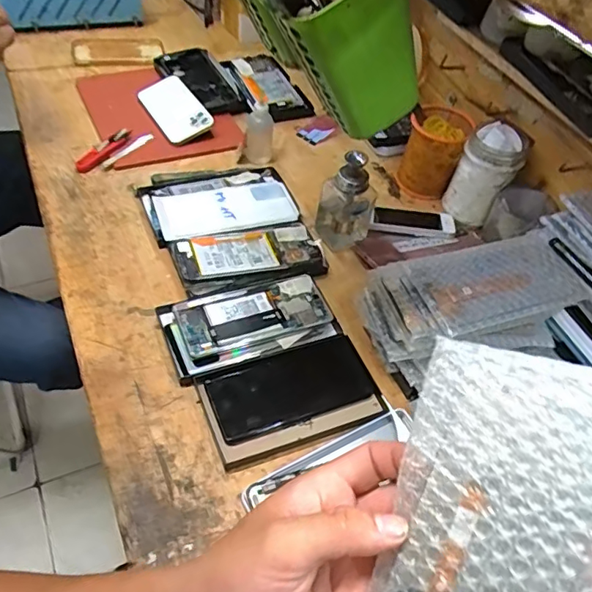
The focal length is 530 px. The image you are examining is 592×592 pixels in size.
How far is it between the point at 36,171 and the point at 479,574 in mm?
690

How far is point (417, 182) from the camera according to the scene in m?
0.753

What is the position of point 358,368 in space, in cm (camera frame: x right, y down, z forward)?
(6.6, 7.8, 55.7)

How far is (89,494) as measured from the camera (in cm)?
108.9

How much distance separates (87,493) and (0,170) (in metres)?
0.659

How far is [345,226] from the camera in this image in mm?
653

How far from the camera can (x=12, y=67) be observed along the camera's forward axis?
0.811m

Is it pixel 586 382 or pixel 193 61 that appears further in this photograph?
pixel 193 61

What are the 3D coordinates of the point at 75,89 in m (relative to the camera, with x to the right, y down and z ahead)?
(-0.329, -0.308, 0.804)

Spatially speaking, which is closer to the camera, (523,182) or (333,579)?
(333,579)

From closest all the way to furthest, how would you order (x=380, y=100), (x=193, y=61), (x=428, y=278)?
1. (x=380, y=100)
2. (x=428, y=278)
3. (x=193, y=61)

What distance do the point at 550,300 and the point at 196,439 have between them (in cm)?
36.4

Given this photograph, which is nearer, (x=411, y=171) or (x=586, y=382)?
(x=586, y=382)

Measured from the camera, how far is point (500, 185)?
2.164 feet

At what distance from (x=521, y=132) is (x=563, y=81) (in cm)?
11.8

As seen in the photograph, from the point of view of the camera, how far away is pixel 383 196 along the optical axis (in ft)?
2.478

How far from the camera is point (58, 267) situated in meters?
0.586

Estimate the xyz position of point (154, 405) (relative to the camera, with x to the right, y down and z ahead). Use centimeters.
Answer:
(-13.5, 10.5, 50.0)

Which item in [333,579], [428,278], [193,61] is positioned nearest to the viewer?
[333,579]

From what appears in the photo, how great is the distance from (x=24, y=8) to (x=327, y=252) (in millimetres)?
641

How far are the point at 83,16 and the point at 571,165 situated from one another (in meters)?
0.789

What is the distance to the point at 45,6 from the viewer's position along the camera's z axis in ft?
2.822

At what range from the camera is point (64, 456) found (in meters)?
1.123
